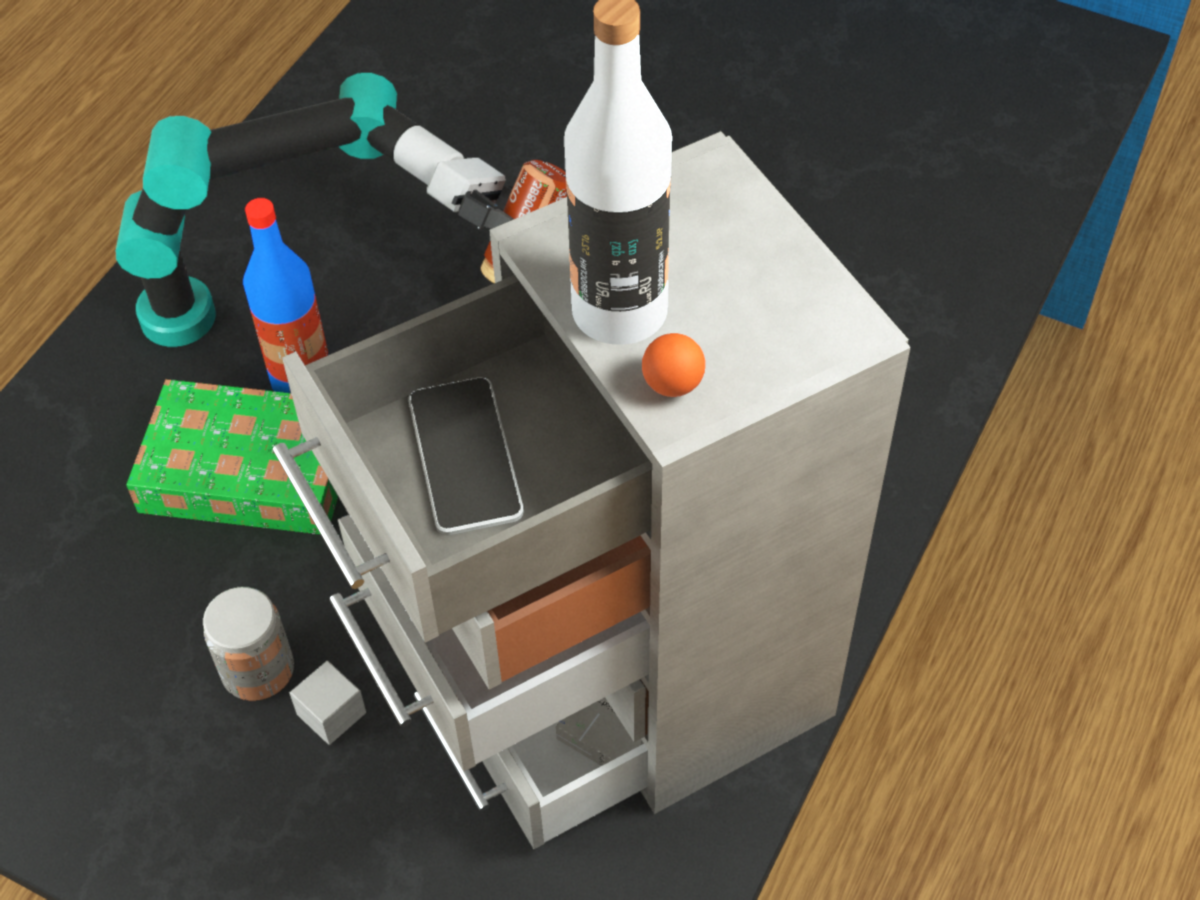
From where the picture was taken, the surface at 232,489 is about 198 centimeters away.
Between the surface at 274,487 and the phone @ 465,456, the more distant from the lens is the surface at 274,487.
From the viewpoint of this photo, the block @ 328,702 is 183 centimeters away.
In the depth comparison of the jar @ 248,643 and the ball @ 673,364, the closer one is the ball.
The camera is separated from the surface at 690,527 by 139 centimeters.
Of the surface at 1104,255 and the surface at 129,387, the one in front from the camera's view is the surface at 129,387.
